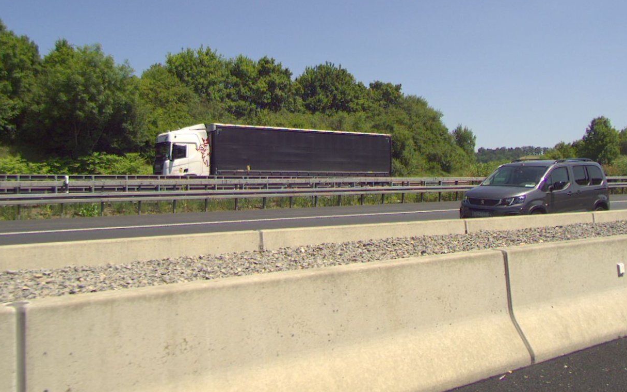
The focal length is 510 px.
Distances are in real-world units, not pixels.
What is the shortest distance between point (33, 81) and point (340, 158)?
2514 centimetres

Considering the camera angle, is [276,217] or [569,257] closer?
[569,257]

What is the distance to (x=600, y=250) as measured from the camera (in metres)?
5.15

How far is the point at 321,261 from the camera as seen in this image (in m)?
4.65

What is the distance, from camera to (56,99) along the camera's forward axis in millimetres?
35298

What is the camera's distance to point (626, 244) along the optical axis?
18.0ft

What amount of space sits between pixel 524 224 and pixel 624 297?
355 centimetres

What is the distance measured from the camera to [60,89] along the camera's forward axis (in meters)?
34.6

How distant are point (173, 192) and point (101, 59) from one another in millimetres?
21165

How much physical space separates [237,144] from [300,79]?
30.3 meters

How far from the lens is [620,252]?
17.6 ft

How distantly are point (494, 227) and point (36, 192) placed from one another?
1404 centimetres

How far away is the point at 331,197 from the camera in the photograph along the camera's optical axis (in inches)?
1011

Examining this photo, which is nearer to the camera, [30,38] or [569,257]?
[569,257]

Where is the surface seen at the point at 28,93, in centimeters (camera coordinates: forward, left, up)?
(3562, 2125, 726)

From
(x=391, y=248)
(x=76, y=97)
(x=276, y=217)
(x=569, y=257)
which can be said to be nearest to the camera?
(x=569, y=257)

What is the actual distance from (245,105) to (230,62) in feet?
17.9

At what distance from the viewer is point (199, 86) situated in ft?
156

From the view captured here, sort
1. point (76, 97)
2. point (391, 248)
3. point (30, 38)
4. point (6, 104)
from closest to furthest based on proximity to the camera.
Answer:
point (391, 248) < point (6, 104) < point (76, 97) < point (30, 38)

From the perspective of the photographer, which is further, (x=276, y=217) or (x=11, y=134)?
(x=11, y=134)

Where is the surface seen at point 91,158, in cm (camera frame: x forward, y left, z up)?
(3571, 1625, 259)

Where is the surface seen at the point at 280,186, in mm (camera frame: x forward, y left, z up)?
(21212, 1385, 390)

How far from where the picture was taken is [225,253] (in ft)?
17.2
